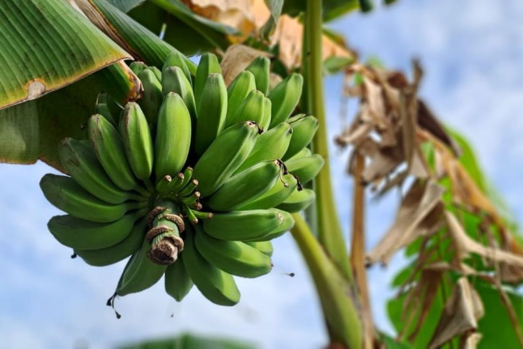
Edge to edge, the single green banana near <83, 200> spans 3.2 centimeters.
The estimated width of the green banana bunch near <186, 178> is 34.9 centimeters.
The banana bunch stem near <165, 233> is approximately 4.1 centimeters in width.
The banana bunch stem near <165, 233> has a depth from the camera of 95.5 centimeters.
